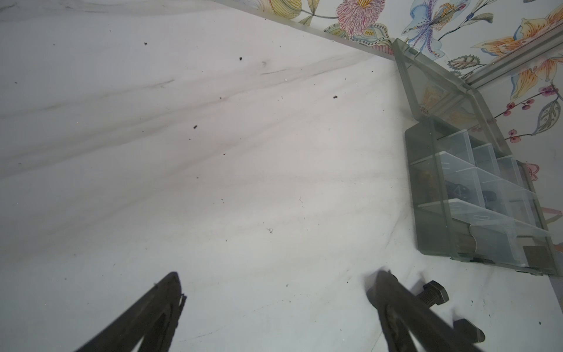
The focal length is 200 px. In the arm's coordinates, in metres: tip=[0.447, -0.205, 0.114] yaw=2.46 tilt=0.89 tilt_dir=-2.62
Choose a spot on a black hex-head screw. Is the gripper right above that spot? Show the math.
Black hex-head screw: at (432, 296)
Going straight down, the gripper lands at: (235, 265)
Error right in the image ≈ 0.242 m
Error up in the image ≈ -0.041 m
Image right, in the arm's axes = (cos(yaw), sin(yaw)) = (cos(2.46), sin(2.46)) = (-0.777, 0.630)
Image up, in the arm's axes = (-sin(yaw), cos(yaw)) = (-0.630, -0.777)
Move = error right · image right + error up · image up = 0.242 · (-0.777, 0.630) + (-0.041) · (-0.630, -0.777) = (-0.162, 0.184) m
Target = tip + move = (0.447, -0.205) + (-0.162, 0.184) = (0.285, -0.021) m
Distance to move = √((-0.162)² + 0.184²) = 0.245 m
Lined up (within 0.02 m)? 0.245 ≥ 0.02, so no
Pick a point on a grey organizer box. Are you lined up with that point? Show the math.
Grey organizer box: at (479, 221)
Going straight down, the gripper lands at: (235, 265)
Error right in the image ≈ 0.385 m
Error up in the image ≈ 0.047 m
Image right, in the arm's axes = (cos(yaw), sin(yaw)) = (cos(2.46), sin(2.46)) = (-0.777, 0.630)
Image up, in the arm's axes = (-sin(yaw), cos(yaw)) = (-0.630, -0.777)
Move = error right · image right + error up · image up = 0.385 · (-0.777, 0.630) + 0.047 · (-0.630, -0.777) = (-0.329, 0.206) m
Target = tip + move = (0.447, -0.205) + (-0.329, 0.206) = (0.118, 0.001) m
Distance to move = √((-0.329)² + 0.206²) = 0.388 m
Lined up (within 0.02 m)? 0.388 ≥ 0.02, so no
